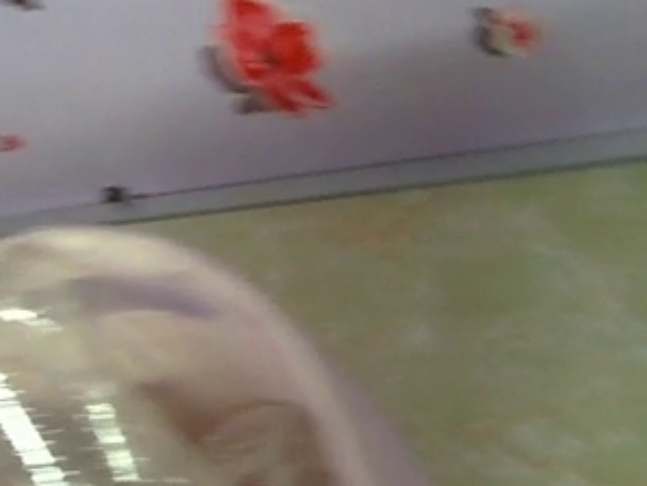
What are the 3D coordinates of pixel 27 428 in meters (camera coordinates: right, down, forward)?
(-0.104, 0.065, 0.289)

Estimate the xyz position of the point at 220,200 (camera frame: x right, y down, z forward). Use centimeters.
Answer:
(-8.6, -3.5, 69.4)

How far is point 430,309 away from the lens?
56.3 cm

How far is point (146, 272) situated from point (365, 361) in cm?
29.9

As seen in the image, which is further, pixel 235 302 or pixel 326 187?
pixel 326 187

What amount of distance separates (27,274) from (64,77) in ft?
1.182

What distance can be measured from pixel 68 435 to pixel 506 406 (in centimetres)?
30.0

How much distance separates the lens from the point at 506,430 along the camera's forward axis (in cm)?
50.3

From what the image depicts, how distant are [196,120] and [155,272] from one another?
383 millimetres

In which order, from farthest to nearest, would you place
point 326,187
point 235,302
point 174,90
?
point 326,187 > point 174,90 > point 235,302

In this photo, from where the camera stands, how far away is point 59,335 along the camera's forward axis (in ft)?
0.985

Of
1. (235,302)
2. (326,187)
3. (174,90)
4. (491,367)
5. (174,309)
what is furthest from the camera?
(326,187)

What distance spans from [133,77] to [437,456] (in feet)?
1.112

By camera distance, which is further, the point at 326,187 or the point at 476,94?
the point at 326,187

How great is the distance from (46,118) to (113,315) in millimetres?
411

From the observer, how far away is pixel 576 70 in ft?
1.831

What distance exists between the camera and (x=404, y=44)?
555 mm

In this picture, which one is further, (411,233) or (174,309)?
(411,233)

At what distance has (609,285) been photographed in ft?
1.735

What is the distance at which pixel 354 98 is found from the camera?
603 mm

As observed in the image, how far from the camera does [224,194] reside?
697 mm

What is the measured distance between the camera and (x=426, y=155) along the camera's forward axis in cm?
64.4

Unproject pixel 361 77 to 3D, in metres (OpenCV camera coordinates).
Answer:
(0.025, -0.114, 0.585)
